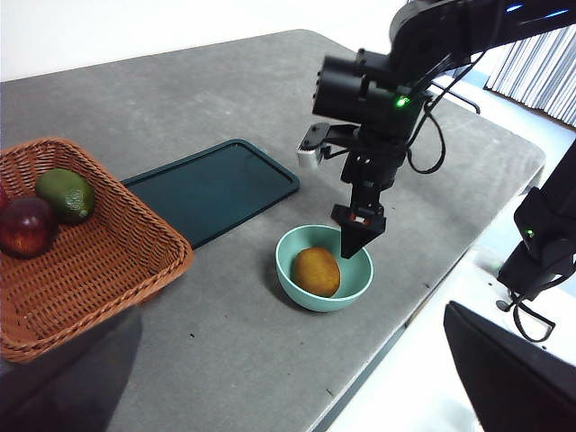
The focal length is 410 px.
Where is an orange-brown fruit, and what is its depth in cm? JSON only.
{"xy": [316, 271], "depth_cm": 48.6}
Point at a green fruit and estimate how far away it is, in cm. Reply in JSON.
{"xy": [64, 194], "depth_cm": 48.1}
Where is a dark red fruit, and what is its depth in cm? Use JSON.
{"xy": [26, 227], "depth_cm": 43.6}
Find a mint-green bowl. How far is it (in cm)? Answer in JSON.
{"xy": [315, 306], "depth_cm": 47.0}
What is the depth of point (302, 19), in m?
1.256
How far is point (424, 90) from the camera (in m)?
0.397
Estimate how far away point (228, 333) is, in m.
0.455
